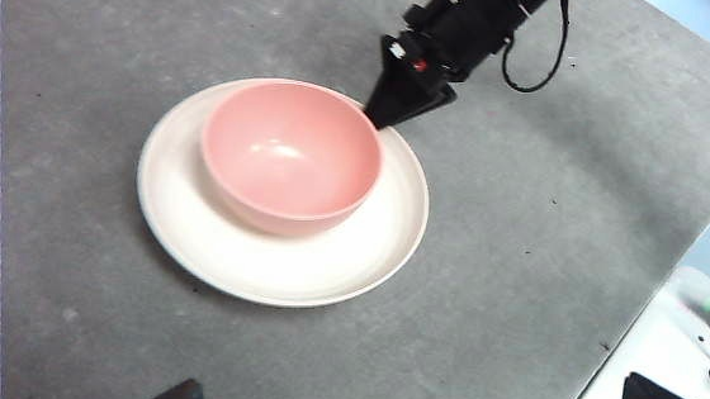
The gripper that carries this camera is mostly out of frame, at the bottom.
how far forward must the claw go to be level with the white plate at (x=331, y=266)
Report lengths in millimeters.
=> Approximately 312 millimeters.
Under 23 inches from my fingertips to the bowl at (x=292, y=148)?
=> Yes.
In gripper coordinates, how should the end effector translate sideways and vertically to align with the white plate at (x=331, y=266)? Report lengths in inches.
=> Left by 2.6 inches, down by 3.7 inches.
